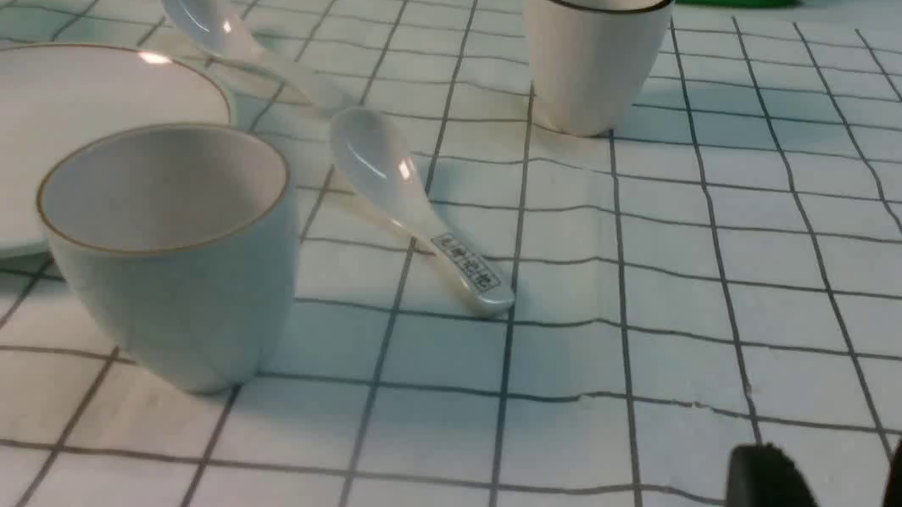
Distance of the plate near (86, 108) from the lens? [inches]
15.2 inches from the camera.

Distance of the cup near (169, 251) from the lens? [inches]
8.5 inches from the camera.

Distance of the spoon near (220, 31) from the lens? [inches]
18.8 inches from the camera.

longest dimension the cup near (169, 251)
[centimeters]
close to 9.3 centimeters

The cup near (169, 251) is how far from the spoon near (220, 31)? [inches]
I get 12.6 inches.

